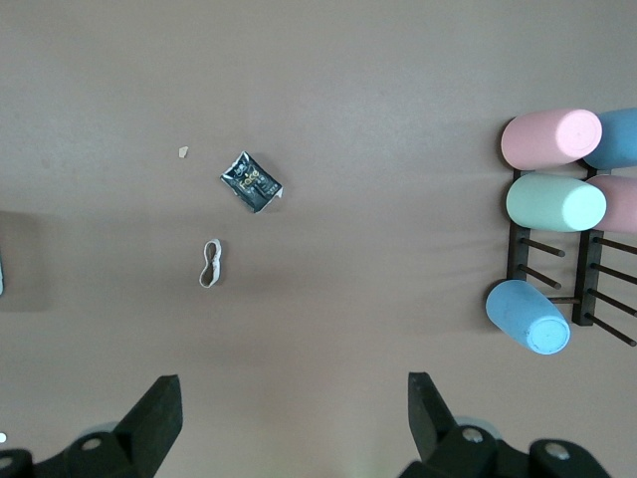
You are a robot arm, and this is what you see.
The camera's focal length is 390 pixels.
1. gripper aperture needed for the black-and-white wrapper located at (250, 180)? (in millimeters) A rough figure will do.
My estimate is 72mm.
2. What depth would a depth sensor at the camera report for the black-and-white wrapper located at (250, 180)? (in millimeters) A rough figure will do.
Depth: 542mm.
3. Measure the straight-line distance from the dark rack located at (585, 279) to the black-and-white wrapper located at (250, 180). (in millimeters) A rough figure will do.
Straight line: 514mm.
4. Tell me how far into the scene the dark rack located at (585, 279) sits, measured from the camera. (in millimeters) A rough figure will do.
Its depth is about 568mm.
